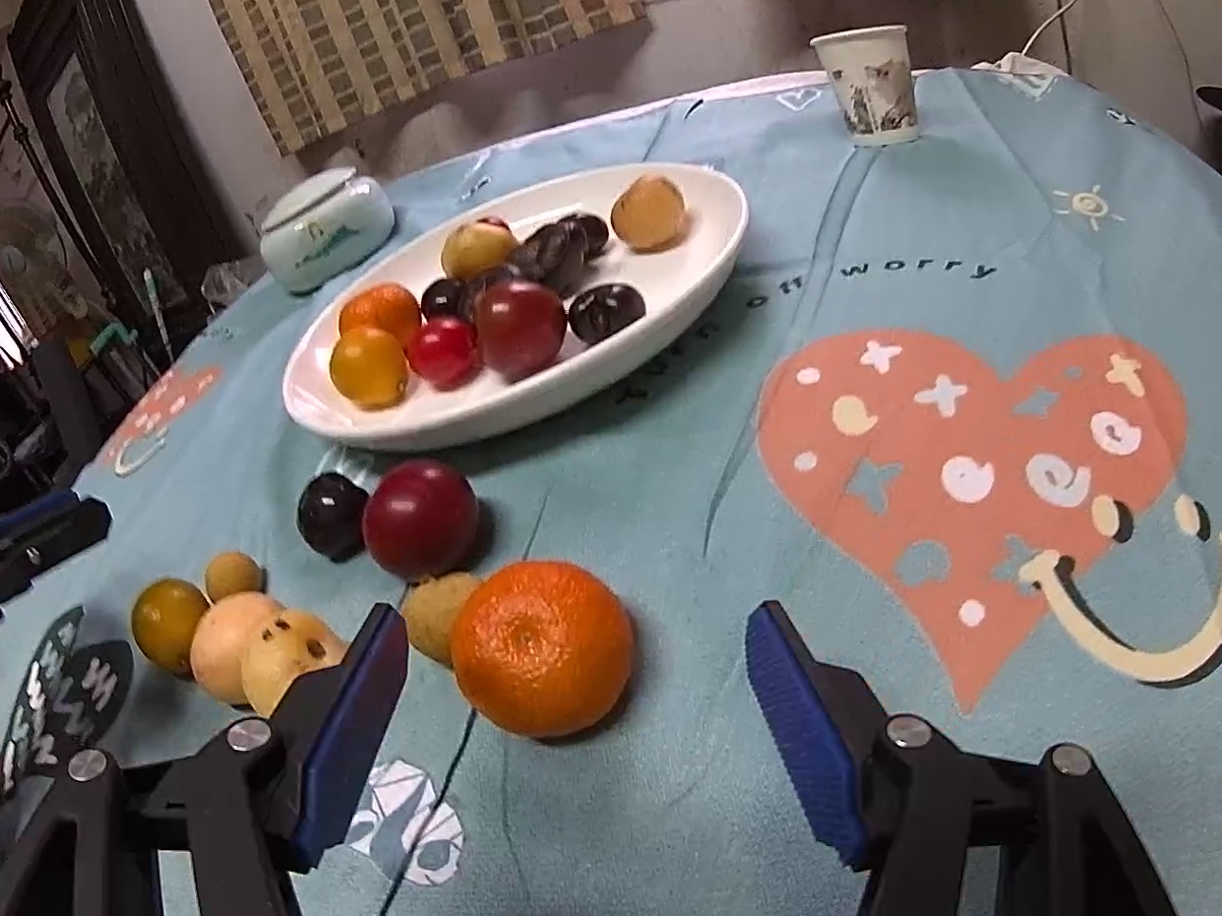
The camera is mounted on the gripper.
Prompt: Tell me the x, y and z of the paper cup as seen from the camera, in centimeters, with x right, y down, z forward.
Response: (18.5, -25.9, 30.2)

